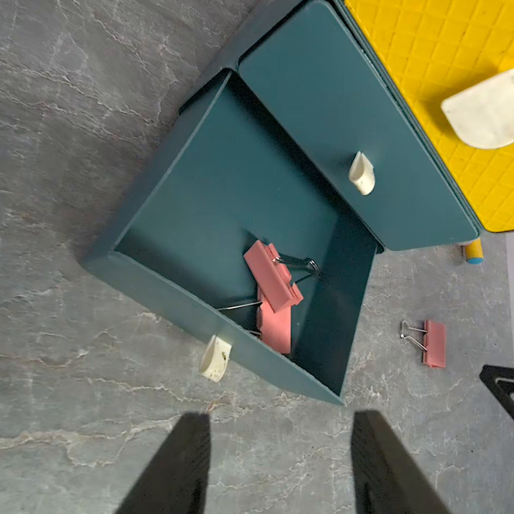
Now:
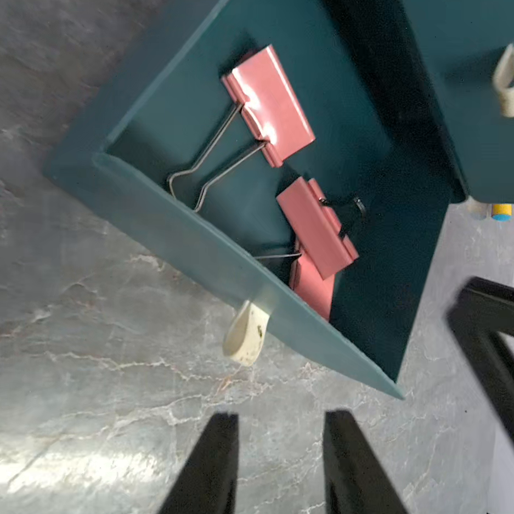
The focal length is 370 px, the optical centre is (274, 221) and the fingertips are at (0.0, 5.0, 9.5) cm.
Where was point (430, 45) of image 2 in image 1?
[315, 157]
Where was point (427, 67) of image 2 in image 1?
[321, 170]
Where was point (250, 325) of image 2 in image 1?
[216, 351]
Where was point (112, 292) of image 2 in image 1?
[126, 338]
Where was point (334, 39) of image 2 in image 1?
[278, 154]
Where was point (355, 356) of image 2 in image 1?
[304, 376]
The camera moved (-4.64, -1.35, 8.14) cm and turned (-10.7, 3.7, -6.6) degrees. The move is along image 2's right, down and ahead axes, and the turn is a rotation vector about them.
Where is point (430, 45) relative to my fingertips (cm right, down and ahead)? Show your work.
Same point in image 1: (315, 157)
Lens distortion: small
With the camera's turn undone = (315, 157) rotated by (10.7, -3.7, 6.6) degrees = (304, 87)
Parallax in x = 304 - 430 = -126 px
Pixels from centre = 304 - 274 = 30 px
Depth = (focal length * move right - pixels from centre * move ahead) / parallax = (370 * (-4.64) - 30 * 8.14) / (-126) = (-1716.8 - 244.2) / (-126) = -1961 / (-126) = 15.6 cm
Right of the camera ~ 6.6 cm
Down from the camera ~ -6.9 cm
From the fingertips = (right, down, depth) - fingertips = (6.6, -6.9, 15.6) - (0.0, 5.0, 9.5) = (6.6, -11.9, 6.1) cm
Would closing now pinch that exact spot? no
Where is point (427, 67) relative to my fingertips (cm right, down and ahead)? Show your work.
Same point in image 1: (321, 170)
Lens distortion: small
With the camera's turn undone = (321, 170) rotated by (10.7, -3.7, 6.6) degrees = (308, 102)
Parallax in x = 308 - 427 = -119 px
Pixels from centre = 308 - 274 = 34 px
Depth = (focal length * move right - pixels from centre * move ahead) / parallax = (370 * (-4.64) - 34 * 8.14) / (-119) = (-1716.8 - 276.76) / (-119) = -1993.56 / (-119) = 16.8 cm
Right of the camera ~ 6.9 cm
Down from the camera ~ -6.5 cm
From the fingertips = (right, down, depth) - fingertips = (6.9, -6.5, 16.8) - (0.0, 5.0, 9.5) = (6.9, -11.5, 7.3) cm
Would closing now pinch that exact spot? no
